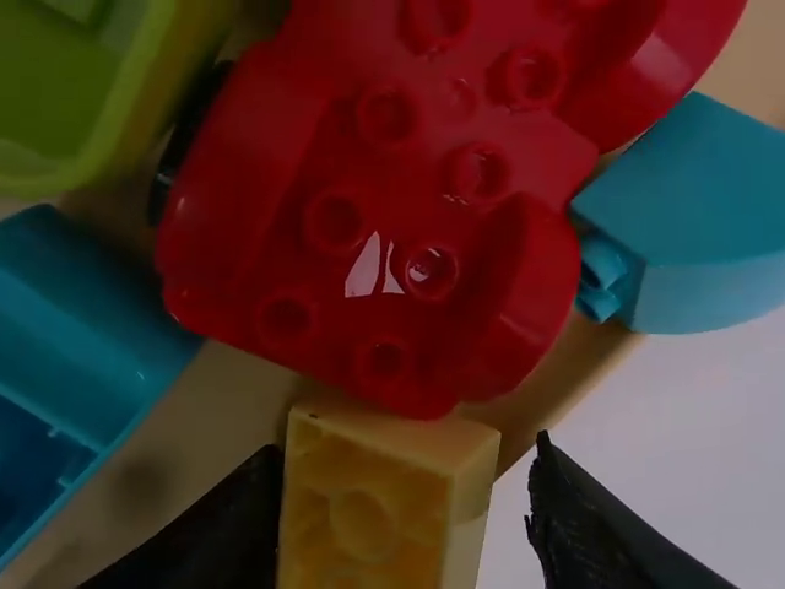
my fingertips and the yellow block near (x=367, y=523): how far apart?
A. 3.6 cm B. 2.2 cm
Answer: B.
